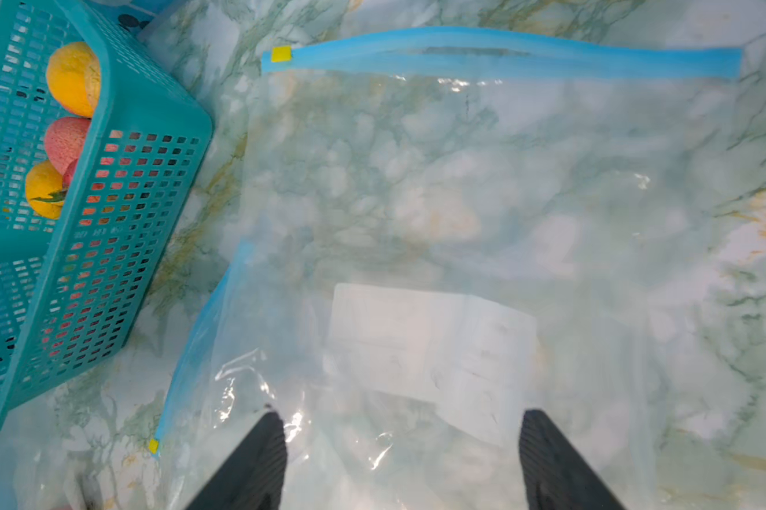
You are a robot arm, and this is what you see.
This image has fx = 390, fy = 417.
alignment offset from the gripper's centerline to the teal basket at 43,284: 26.8 cm to the left; 8.9 cm down
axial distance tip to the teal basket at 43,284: 17.6 cm
